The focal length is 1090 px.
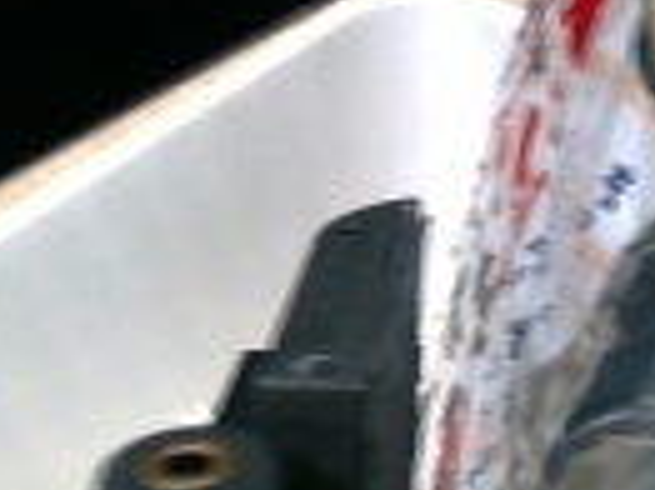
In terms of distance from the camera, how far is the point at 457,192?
0.948 feet

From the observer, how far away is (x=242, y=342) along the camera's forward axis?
0.275 metres

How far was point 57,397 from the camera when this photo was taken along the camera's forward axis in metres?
0.245

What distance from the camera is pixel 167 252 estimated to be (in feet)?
0.829

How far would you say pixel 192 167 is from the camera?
251mm

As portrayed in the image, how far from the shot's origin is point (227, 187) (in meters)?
0.259

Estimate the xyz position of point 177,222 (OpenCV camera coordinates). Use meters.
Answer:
(-0.033, -0.005, 0.253)

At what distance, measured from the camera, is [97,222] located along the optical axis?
9.42 inches

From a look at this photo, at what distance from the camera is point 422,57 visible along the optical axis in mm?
280

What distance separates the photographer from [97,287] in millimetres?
244
